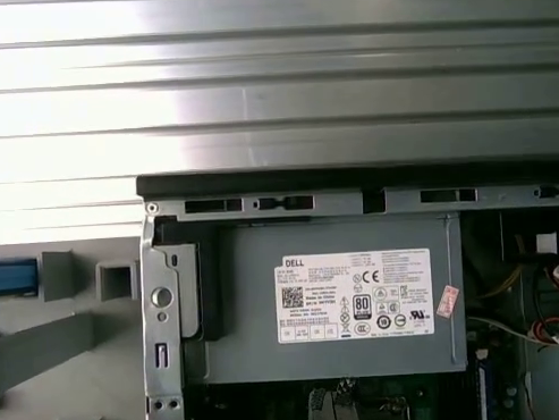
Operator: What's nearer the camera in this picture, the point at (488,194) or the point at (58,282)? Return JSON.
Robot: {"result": "point at (488,194)"}
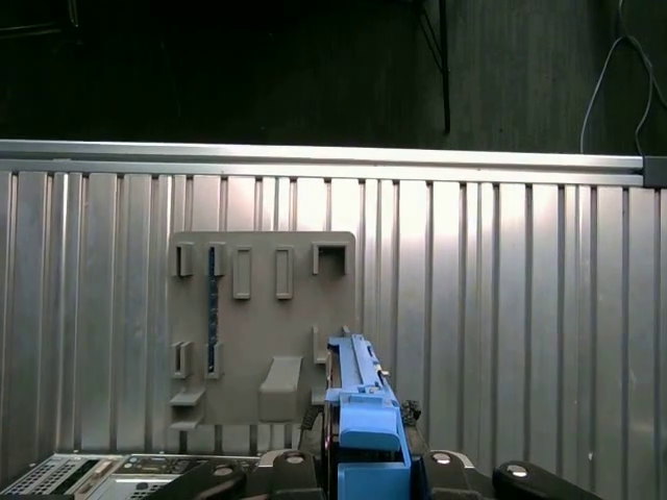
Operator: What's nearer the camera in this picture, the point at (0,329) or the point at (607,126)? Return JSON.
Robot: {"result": "point at (0,329)"}
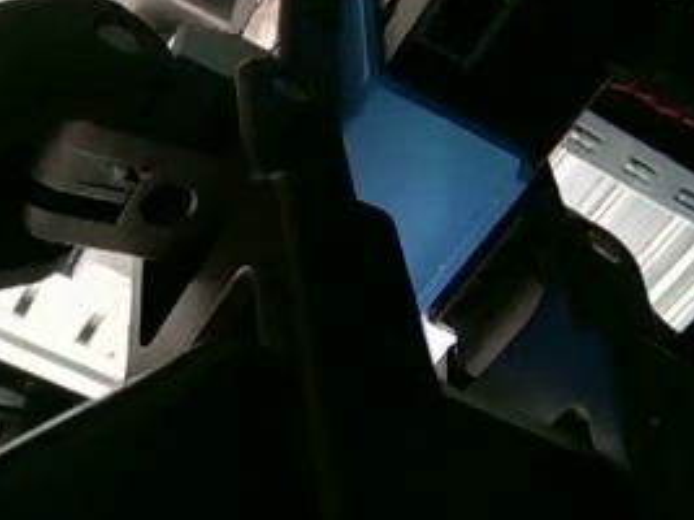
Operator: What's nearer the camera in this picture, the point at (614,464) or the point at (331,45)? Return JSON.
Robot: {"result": "point at (614,464)"}
